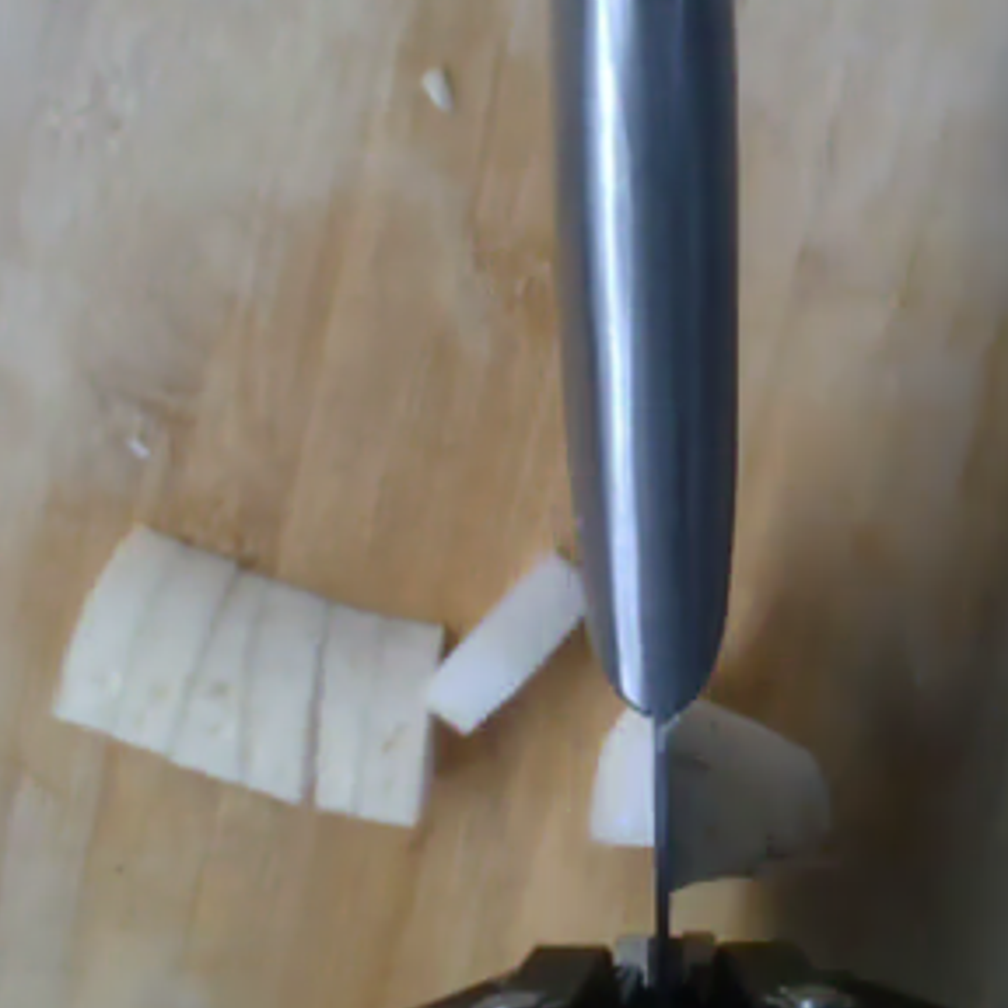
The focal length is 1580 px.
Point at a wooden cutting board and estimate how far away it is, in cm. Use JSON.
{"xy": [211, 341], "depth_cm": 28.8}
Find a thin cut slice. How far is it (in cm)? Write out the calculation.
Location: (383, 652)
Opposite edges: (365, 818), (385, 619)
Span in the image = √((385 − 365)² + (818 − 619)²) = 200 px
Actual span ≈ 3.6 cm
Depth = focal length × actual span / span in the image = 1580 × 3.6 / 200 = 28.4 cm
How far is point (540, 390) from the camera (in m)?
0.287
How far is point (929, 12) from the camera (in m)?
0.274
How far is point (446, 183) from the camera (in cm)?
28.2
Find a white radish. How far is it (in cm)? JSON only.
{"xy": [509, 649], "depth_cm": 28.4}
